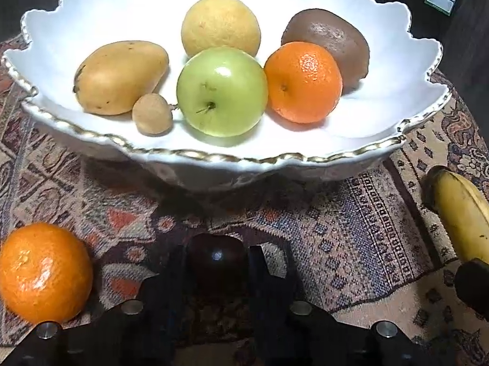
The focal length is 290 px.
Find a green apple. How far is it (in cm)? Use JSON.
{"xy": [222, 91], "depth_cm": 13.1}
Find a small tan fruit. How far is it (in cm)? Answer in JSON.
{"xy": [152, 113], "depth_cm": 14.9}
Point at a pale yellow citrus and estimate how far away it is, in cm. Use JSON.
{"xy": [220, 26], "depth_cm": 15.3}
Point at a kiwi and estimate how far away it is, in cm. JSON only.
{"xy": [331, 44], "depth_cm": 15.2}
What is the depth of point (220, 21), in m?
0.152
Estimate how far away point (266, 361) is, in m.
0.064
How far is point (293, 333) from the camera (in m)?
0.070
